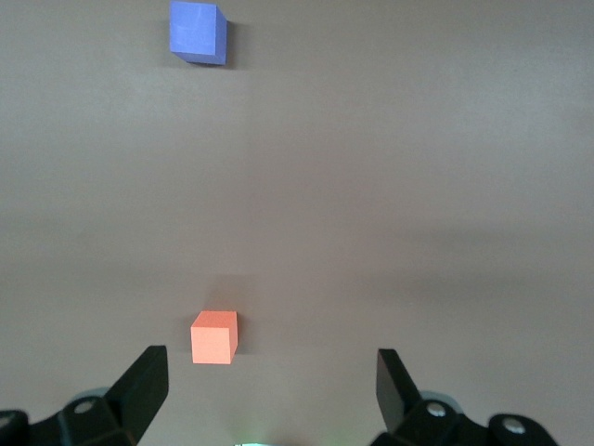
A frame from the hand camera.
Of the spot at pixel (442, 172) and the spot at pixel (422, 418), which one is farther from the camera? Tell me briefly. the spot at pixel (442, 172)
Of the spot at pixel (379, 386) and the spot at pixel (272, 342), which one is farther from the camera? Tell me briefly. the spot at pixel (272, 342)
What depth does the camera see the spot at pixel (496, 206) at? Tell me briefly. That's 55.9 cm.
